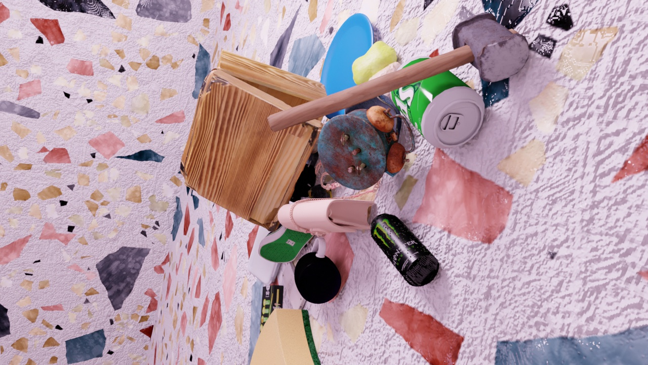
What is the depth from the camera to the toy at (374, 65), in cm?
83.5
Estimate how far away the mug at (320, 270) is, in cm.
90.3
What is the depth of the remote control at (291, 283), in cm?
107.3
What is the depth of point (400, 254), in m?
0.66
